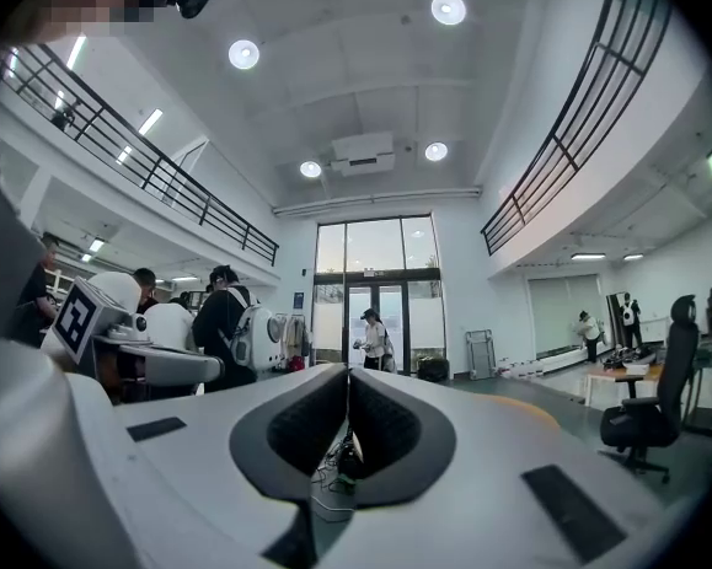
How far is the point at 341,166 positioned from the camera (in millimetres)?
3856

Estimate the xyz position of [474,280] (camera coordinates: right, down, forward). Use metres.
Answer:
(2.757, -0.068, 3.927)

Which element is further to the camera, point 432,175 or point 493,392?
point 432,175

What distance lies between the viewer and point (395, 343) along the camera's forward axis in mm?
4221

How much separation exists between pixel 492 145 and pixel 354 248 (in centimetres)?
404.4

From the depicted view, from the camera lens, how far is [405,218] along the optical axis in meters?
4.893

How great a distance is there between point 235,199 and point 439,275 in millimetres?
5118

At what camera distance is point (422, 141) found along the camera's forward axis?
3.733 meters

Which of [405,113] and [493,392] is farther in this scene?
[405,113]

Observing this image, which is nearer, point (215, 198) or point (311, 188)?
point (215, 198)

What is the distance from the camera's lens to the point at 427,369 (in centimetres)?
354.5

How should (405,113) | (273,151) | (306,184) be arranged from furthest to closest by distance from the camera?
(306,184) → (273,151) → (405,113)

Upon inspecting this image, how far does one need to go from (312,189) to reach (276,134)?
192.5 cm

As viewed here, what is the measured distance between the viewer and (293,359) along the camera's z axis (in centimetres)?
400.8

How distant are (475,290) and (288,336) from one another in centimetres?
443.0

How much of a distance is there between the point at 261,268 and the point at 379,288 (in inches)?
115.65

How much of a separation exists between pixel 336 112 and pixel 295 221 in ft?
10.286

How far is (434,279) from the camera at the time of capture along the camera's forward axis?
4368 mm

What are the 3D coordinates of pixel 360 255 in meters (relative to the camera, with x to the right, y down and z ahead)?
(0.130, -0.783, 4.859)

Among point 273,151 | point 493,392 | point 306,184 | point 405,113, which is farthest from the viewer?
point 306,184

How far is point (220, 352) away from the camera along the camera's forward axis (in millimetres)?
958

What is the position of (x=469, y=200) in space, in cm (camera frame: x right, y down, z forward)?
(308.6, -224.2, 431.9)

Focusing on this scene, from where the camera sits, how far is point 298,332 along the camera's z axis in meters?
4.105
